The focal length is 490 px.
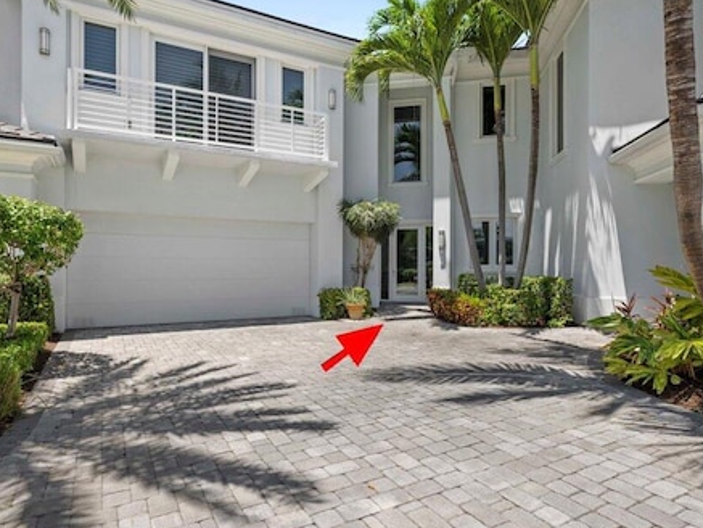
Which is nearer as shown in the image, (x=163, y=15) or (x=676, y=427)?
(x=676, y=427)

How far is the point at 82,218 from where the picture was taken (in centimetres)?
1106

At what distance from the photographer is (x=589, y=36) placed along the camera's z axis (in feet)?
37.2

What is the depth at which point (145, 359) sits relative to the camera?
8027 mm

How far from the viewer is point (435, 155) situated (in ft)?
50.9

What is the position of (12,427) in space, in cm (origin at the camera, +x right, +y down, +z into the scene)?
(-352, 169, 486)

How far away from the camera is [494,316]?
12.1 m

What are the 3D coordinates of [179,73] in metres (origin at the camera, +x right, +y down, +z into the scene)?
(-4.39, -4.84, 12.13)

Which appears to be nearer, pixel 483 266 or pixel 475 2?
pixel 475 2

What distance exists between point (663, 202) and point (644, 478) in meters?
8.98

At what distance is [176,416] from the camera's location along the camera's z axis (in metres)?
5.23

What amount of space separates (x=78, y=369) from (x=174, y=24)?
8.78 metres

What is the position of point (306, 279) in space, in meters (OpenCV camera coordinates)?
(-1.35, 0.45, 14.19)

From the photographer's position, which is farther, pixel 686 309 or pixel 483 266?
pixel 483 266

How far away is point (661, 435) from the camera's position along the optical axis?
483 centimetres

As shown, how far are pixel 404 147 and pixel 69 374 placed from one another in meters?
13.2

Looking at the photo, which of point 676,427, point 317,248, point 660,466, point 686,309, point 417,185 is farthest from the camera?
point 417,185

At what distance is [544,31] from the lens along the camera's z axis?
45.0 feet

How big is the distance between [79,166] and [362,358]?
25.1ft

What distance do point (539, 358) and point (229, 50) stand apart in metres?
10.5

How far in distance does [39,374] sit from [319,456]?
5014mm

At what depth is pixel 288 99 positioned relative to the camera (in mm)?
13773

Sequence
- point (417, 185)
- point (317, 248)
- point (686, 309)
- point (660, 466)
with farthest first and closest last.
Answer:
point (417, 185)
point (317, 248)
point (686, 309)
point (660, 466)
